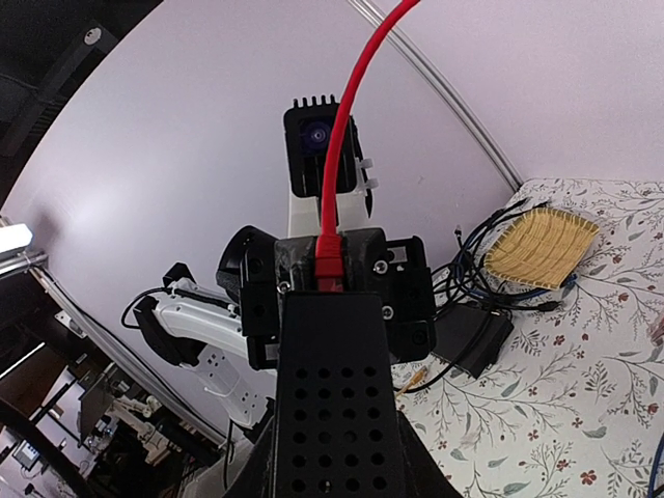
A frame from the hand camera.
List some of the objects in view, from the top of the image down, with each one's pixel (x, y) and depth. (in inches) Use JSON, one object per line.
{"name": "yellow woven basket", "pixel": [543, 246], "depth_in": 21.5}
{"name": "black cable bundle", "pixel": [465, 278], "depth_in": 26.1}

